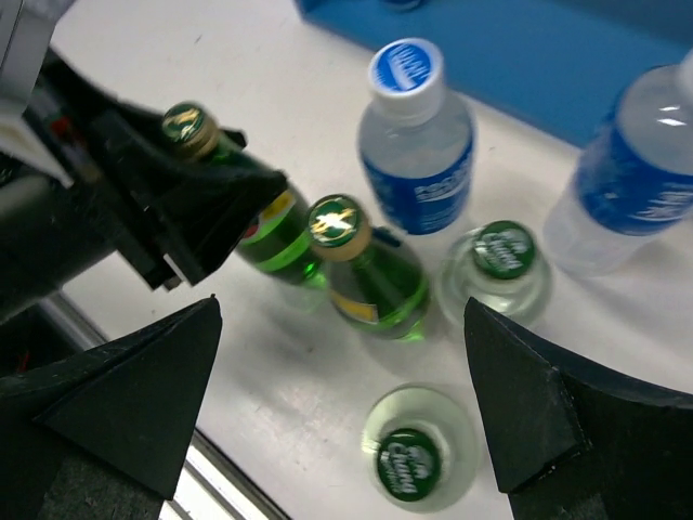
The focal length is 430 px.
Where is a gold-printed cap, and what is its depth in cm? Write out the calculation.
Position in the image: (340, 230)
Edge pixels: (335, 195), (344, 261)
Span in the image = sqrt((344 - 335)^2 + (261 - 195)^2) = 67 px
Physical span: about 2.9 cm
Distance = focal length * physical span / span in the image = 430 * 2.9 / 67 = 18.6 cm
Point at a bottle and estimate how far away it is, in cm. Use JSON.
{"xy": [419, 446], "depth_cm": 16.7}
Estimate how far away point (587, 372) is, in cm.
8.4
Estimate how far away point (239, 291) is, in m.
0.391
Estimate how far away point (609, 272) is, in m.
0.323
